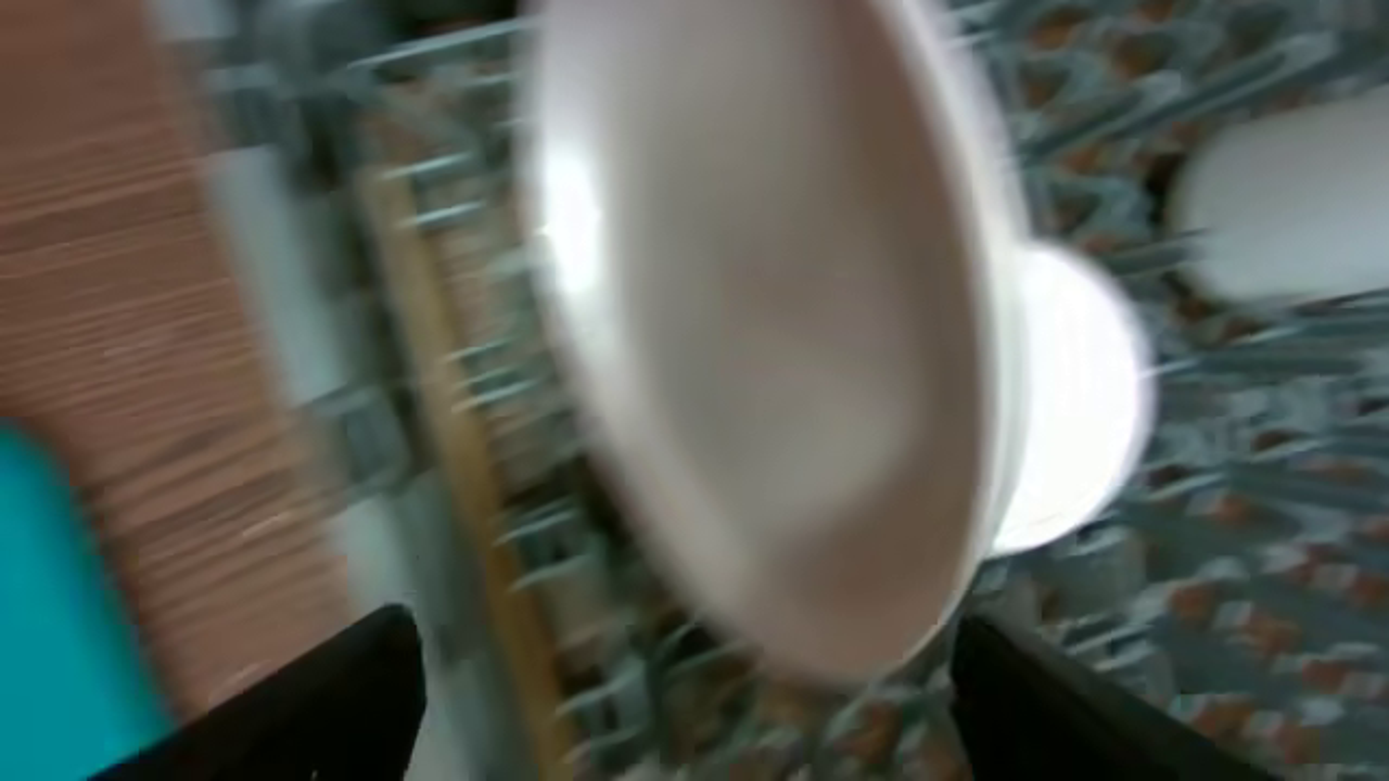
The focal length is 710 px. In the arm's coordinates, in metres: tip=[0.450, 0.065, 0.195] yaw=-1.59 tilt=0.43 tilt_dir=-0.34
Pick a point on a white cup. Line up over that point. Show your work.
White cup: at (1303, 196)
Where the gripper would land: (620, 466)
Error right in the picture ≈ 0.218 m
Error up in the picture ≈ 0.097 m
Picture right, in the arm's axes = (cos(yaw), sin(yaw)) = (cos(-1.59), sin(-1.59)) = (-0.019, -1.000)
Picture up, in the arm's axes = (-sin(yaw), cos(yaw)) = (1.000, -0.019)
Move = error right × picture right + error up × picture up = 0.218 × (-0.019, -1.000) + 0.097 × (1.000, -0.019) = (0.093, -0.220) m
Goal = tip + move = (0.450, 0.065) + (0.093, -0.220) = (0.543, -0.155) m
Length of the move = √(0.093² + (-0.220)²) = 0.239 m
Lined up before the move (within 0.02 m)? 0.239 ≥ 0.02, so no
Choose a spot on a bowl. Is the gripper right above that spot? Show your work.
Bowl: at (1077, 413)
Where the gripper would land: (620, 466)
Error right in the picture ≈ 0.134 m
Error up in the picture ≈ 0.027 m
Picture right, in the arm's axes = (cos(yaw), sin(yaw)) = (cos(-1.59), sin(-1.59)) = (-0.019, -1.000)
Picture up, in the arm's axes = (-sin(yaw), cos(yaw)) = (1.000, -0.019)
Move = error right × picture right + error up × picture up = 0.134 × (-0.019, -1.000) + 0.027 × (1.000, -0.019) = (0.024, -0.135) m
Goal = tip + move = (0.450, 0.065) + (0.024, -0.135) = (0.474, -0.070) m
Length of the move = √(0.024² + (-0.135)²) = 0.137 m
Lined up (within 0.02 m)? 0.137 ≥ 0.02, so no
